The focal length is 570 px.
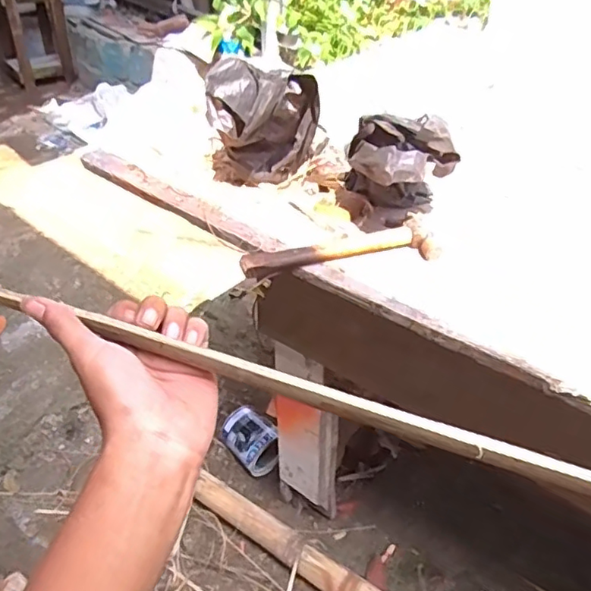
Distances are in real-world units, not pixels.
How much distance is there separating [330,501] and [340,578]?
0.476ft

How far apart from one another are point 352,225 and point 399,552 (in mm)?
749

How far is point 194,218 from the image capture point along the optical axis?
31.20 inches

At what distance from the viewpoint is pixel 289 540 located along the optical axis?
3.678 ft

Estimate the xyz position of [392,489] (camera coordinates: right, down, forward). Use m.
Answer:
(0.212, 0.424, 1.245)

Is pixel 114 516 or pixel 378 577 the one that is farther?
pixel 378 577

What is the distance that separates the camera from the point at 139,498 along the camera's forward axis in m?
0.304

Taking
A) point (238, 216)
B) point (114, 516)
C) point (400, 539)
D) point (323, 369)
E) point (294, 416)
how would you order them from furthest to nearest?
point (400, 539) → point (294, 416) → point (323, 369) → point (238, 216) → point (114, 516)

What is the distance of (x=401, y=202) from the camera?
31.85 inches

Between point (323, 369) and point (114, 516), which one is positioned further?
point (323, 369)

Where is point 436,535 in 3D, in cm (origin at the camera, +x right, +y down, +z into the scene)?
(29.6, 50.3, 119.8)

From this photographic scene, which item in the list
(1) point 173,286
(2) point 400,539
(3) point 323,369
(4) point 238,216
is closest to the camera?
(4) point 238,216

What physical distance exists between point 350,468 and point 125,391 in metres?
1.035

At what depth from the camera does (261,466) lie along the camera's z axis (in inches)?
51.02

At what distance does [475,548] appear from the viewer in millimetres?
1179

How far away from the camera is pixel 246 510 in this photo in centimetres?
116.6

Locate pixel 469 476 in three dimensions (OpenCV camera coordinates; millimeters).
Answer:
(380, 394, 1249)

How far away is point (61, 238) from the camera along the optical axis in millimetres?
2123

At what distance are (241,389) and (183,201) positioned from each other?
0.812 m

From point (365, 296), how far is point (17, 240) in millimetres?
1791

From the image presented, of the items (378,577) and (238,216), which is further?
(378,577)

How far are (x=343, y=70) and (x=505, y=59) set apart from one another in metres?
0.409

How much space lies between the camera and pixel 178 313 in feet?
1.240
